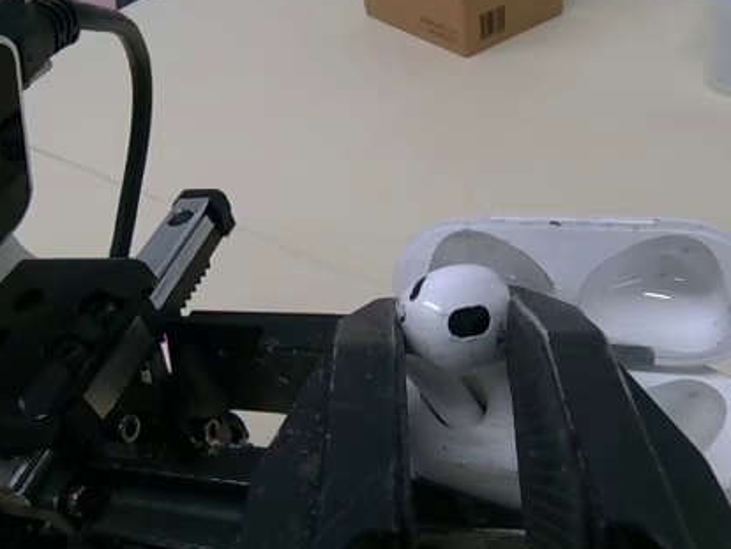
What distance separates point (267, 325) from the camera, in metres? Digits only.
0.140
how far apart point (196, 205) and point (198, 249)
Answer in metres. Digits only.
0.012
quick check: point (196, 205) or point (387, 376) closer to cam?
point (387, 376)
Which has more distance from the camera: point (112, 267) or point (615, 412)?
point (112, 267)
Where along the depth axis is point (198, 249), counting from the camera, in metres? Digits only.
0.156
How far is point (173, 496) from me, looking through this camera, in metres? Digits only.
0.114
